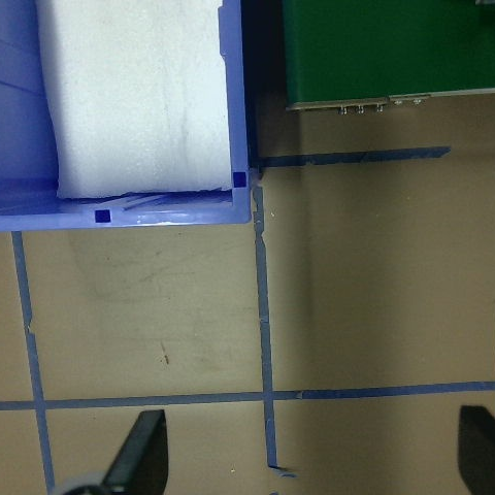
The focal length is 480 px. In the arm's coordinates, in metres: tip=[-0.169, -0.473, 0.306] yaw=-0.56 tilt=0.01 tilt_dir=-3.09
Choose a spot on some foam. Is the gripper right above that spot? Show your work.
Foam: pixel (135, 69)
Where the gripper would land: (290, 268)
Offset right in the picture ≈ -0.132 m
Offset up in the picture ≈ 0.184 m
Picture right, in the arm's axes = (cos(yaw), sin(yaw)) = (cos(-0.56), sin(-0.56)) = (0.847, -0.531)
Picture up, in the arm's axes = (-sin(yaw), cos(yaw)) = (0.531, 0.847)
Move = offset right × picture right + offset up × picture up = -0.132 × (0.847, -0.531) + 0.184 × (0.531, 0.847) = (-0.014, 0.226) m
Target = tip + move = (-0.169, -0.473) + (-0.014, 0.226) = (-0.183, -0.247) m
Distance to move = √((-0.014)² + 0.226²) = 0.226 m
Lined up (within 0.02 m)? 0.226 ≥ 0.02, so no
